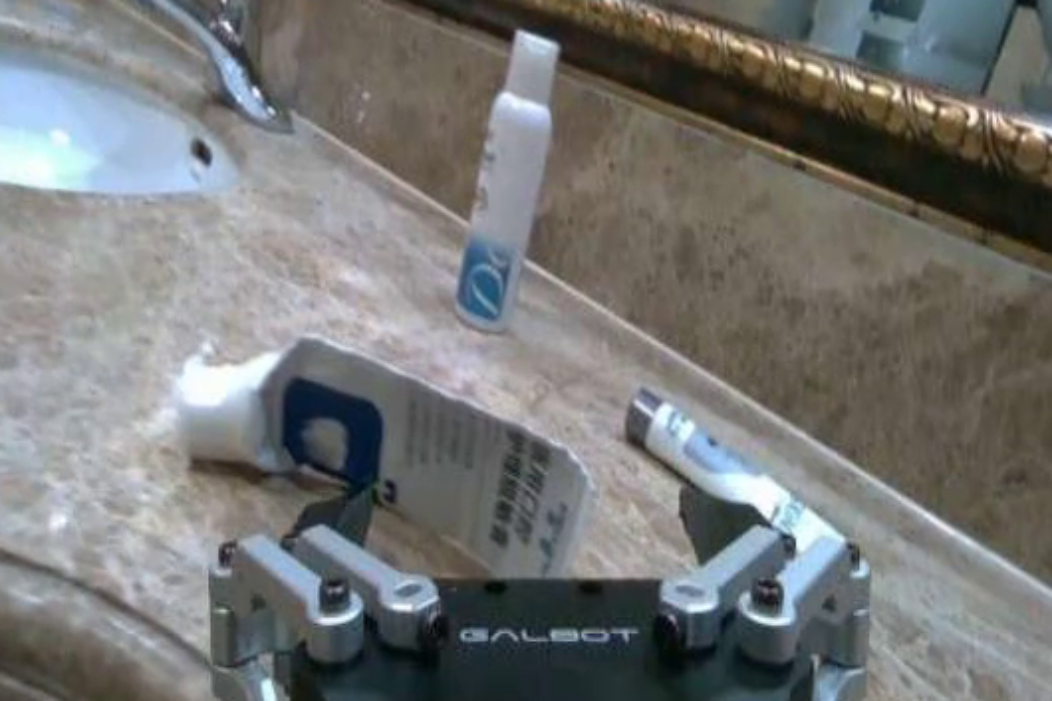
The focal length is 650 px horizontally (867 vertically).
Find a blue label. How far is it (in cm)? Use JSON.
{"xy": [485, 280], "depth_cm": 40.7}
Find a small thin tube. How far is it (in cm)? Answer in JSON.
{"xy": [711, 459], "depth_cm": 32.7}
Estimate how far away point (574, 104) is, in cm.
53.1
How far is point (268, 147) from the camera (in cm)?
61.7
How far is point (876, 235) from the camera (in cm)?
40.2
